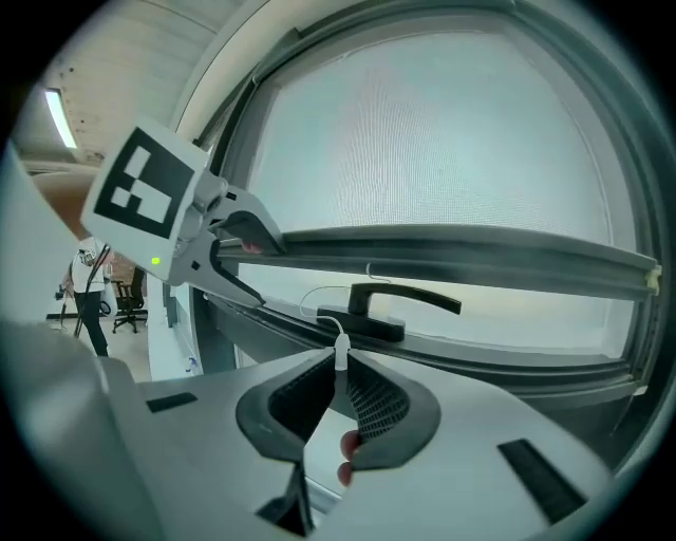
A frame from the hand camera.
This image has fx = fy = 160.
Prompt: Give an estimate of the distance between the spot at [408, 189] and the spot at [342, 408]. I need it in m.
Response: 0.296 metres

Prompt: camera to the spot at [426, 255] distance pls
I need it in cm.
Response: 12.0 centimetres

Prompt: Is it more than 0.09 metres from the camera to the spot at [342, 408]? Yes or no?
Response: yes

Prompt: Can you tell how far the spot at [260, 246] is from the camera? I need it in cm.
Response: 19.9 centimetres

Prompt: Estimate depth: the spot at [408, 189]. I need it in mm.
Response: 195 millimetres

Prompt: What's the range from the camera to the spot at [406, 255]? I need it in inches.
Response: 5.1 inches

